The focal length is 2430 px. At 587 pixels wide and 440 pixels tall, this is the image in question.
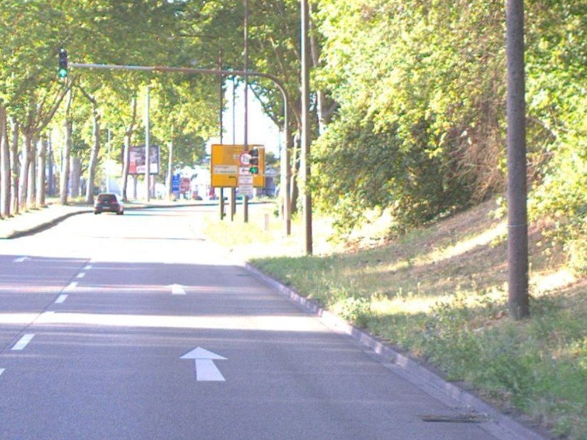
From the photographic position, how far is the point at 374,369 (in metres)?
22.7

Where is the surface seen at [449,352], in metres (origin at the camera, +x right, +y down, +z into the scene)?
(1.46, 1.23, 22.81)

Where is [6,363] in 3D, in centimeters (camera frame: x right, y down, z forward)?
(-271, 135, 2287)

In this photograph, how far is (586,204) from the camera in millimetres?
33912

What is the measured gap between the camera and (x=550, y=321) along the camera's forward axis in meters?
25.4

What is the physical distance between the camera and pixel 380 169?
5819 cm

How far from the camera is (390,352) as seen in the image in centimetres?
2550

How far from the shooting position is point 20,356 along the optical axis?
24079 millimetres

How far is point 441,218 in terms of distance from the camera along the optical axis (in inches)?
2314

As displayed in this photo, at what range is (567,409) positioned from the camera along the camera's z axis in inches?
647

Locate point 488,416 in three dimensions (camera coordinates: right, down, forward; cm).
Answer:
(141, 141, 1767)

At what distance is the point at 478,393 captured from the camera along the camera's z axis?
64.4ft
